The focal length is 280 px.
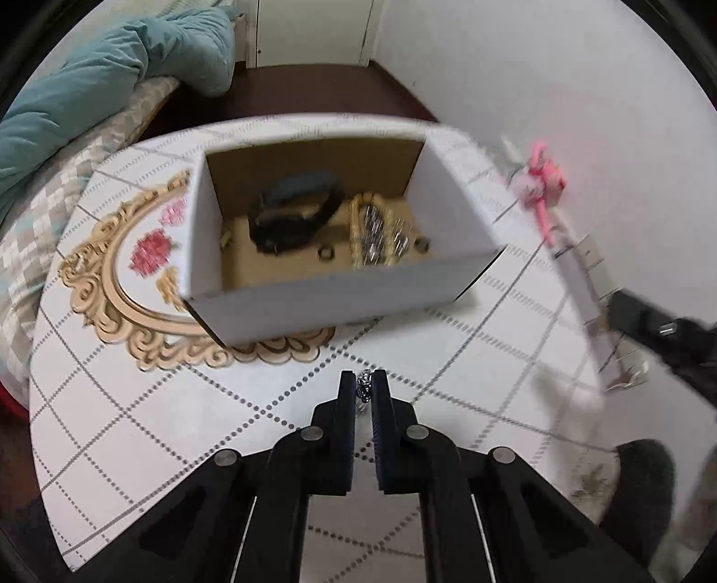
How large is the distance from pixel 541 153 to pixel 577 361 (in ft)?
2.342

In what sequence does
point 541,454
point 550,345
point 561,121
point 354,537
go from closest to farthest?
point 354,537 → point 541,454 → point 550,345 → point 561,121

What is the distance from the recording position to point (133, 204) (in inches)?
8.36

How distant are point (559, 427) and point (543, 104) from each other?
0.915m

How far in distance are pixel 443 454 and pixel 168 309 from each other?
200 mm

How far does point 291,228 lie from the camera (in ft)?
0.652

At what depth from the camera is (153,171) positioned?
9.35 inches

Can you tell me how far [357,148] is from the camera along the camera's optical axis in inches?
7.84

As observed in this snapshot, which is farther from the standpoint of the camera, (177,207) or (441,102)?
(441,102)

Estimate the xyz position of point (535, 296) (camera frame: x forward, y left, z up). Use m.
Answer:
(0.237, -0.175, -0.003)

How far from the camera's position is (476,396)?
0.182 meters

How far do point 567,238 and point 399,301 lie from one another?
0.775m

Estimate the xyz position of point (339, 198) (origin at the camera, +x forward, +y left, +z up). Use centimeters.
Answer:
(19.0, 1.3, 6.5)

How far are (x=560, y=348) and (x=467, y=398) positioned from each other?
0.123m

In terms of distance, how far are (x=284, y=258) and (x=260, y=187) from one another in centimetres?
6.2

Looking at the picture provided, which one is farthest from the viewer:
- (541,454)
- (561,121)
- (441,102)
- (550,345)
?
(441,102)

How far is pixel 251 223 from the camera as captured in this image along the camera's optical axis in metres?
0.186

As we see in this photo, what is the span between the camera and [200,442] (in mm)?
136

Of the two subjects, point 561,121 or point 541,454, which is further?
point 561,121

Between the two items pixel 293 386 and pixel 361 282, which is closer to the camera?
pixel 361 282

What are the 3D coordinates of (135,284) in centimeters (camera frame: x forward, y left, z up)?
(17.6, 18.3, 0.8)

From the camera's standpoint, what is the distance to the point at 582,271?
62.2 centimetres

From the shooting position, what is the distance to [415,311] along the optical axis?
20.6cm
